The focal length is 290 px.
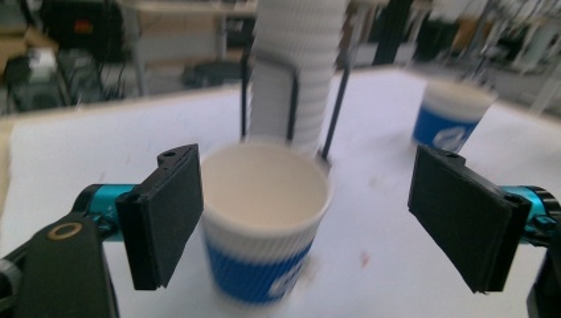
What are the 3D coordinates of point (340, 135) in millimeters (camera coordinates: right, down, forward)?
(86, -33, 412)

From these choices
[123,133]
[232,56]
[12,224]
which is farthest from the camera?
[232,56]

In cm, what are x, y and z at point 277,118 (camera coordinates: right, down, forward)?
(-0.3, -3.7, 26.3)

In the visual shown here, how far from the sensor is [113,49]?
7.875 ft

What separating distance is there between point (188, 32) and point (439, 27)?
131.99 inches

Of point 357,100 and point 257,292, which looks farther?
point 357,100

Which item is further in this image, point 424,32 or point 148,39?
point 424,32

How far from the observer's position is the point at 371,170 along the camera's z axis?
345 millimetres

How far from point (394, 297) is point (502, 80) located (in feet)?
13.813

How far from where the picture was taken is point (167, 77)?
2308 mm

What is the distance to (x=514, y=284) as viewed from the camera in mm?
229

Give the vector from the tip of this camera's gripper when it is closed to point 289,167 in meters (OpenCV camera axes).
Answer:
(-0.005, -0.002, 0.061)

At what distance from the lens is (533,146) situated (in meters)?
0.454

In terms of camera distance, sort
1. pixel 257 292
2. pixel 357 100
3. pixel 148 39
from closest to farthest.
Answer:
pixel 257 292 < pixel 357 100 < pixel 148 39

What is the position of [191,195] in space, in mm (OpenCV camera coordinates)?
(-28, 11, 89)

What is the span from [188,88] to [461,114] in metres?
2.127

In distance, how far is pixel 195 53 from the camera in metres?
1.925

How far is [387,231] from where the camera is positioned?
26.3 centimetres

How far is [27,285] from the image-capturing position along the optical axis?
47 mm

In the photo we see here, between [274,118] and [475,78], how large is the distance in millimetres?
3609

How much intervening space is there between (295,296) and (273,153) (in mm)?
103

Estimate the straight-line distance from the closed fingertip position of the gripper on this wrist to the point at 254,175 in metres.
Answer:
0.062

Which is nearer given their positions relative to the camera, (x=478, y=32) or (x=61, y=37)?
(x=61, y=37)

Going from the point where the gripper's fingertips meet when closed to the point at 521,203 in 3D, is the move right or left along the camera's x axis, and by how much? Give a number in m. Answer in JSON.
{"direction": "right", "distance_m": 0.045}

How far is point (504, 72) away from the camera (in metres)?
3.772

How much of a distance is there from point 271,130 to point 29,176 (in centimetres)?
23.7

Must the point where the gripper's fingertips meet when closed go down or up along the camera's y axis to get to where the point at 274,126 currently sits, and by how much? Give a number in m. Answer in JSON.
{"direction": "up", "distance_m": 0.037}
